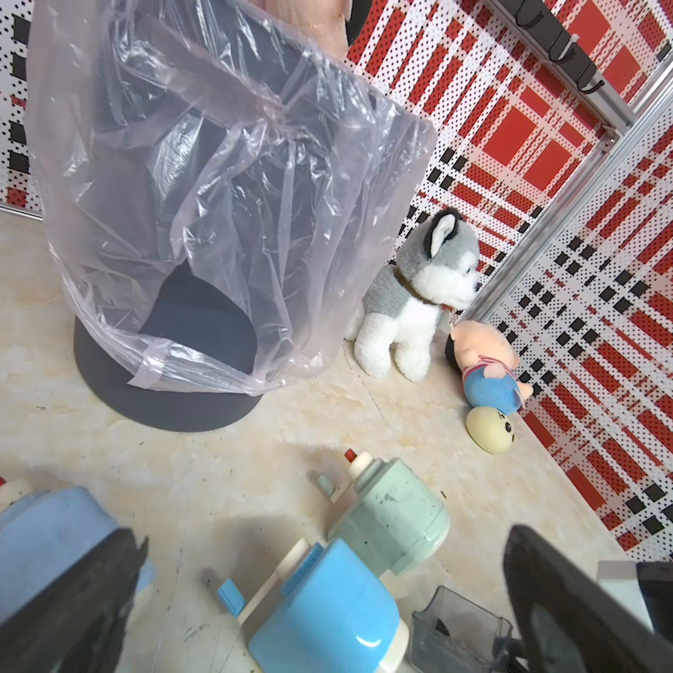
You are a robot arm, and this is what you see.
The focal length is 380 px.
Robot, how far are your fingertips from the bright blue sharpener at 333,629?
about 149 mm

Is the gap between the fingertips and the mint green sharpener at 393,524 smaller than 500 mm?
yep

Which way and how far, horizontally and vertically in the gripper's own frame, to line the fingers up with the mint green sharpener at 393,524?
56 mm right, then 160 mm down

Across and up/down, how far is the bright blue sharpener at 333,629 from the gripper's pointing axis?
8 mm right, then 139 mm down

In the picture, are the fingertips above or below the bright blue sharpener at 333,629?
above

